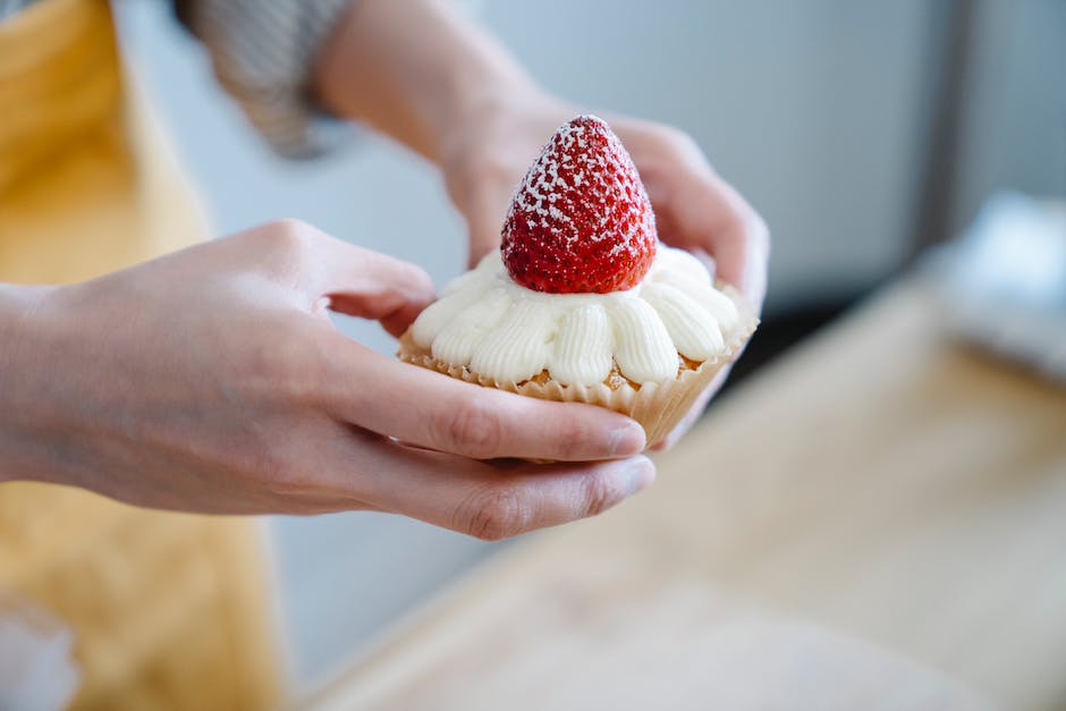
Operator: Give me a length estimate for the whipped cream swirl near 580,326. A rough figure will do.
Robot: 0.07 metres
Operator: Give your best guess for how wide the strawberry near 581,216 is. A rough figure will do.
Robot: 0.03 metres
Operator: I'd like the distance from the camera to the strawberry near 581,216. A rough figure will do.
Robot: 0.34 metres
